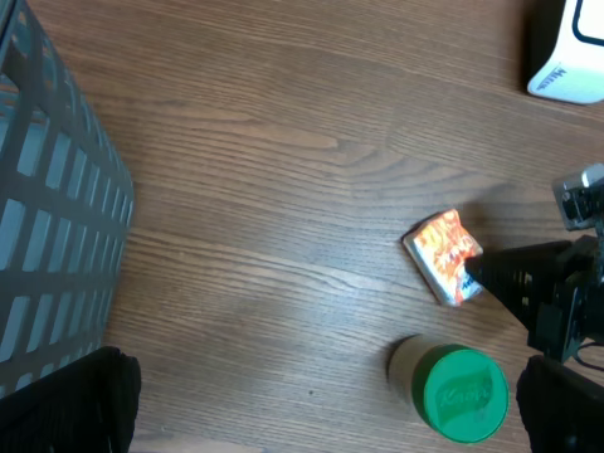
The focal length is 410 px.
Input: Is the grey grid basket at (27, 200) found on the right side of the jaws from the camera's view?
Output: no
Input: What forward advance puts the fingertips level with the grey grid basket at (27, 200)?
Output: 73 millimeters
